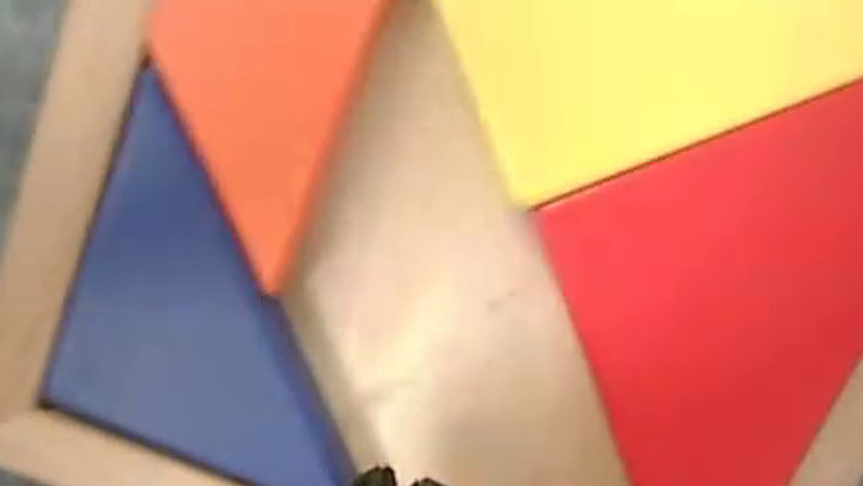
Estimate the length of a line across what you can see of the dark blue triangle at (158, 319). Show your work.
Physical size ≈ 3.3 cm
Endpoints: (44, 380), (250, 271)
Size in the image = √((250 − 44)² + (380 − 271)²) = 233 px
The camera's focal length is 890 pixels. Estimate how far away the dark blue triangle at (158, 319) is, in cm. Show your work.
Distance from the camera = focal length × physical size / size in the image = 890 × 3.3 / 233 = 12.6 cm
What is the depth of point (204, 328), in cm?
12.3
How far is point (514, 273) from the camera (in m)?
0.128
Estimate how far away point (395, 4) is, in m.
0.118
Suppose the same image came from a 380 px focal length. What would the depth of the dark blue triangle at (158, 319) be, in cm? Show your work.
Distance from the camera = focal length × physical size / size in the image = 380 × 3.3 / 233 = 5.4 cm
